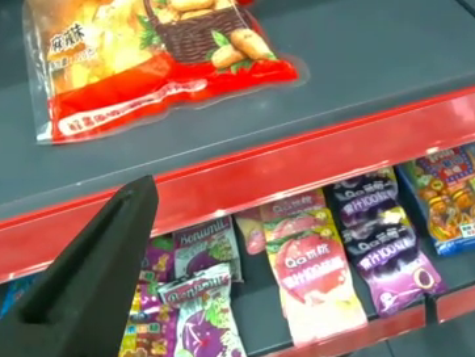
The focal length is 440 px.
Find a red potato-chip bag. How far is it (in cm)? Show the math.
Location: (138, 53)
Edges: (33, 57), (261, 31)
Apparent size = √((261 − 33)² + (57 − 31)²) = 229 px
True size ≈ 15.9 cm
Depth = focal length × true size ÷ apparent size = 440 × 15.9 ÷ 229 = 30.6 cm
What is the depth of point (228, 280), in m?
0.65
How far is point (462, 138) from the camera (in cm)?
31.4
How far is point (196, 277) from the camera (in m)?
0.67
